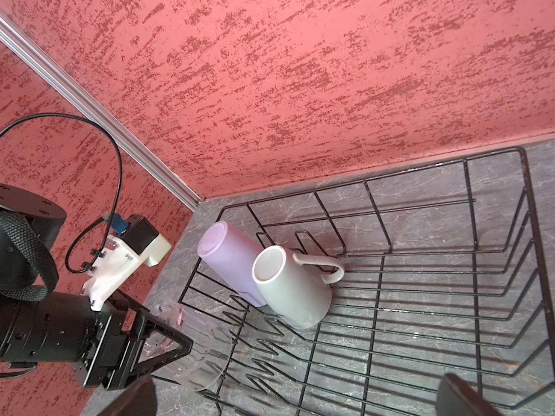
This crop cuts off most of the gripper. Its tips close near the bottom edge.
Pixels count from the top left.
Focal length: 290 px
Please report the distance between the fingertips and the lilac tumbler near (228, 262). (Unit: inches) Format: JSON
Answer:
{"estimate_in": 13.1}
